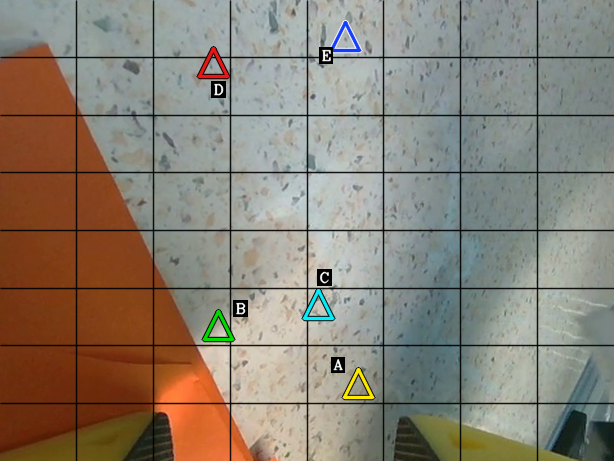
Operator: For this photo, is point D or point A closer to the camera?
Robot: point D
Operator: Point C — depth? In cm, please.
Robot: 13.0 centimeters
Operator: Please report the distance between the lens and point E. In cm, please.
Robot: 12.2 centimeters
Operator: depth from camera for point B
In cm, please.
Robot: 10.4 centimeters
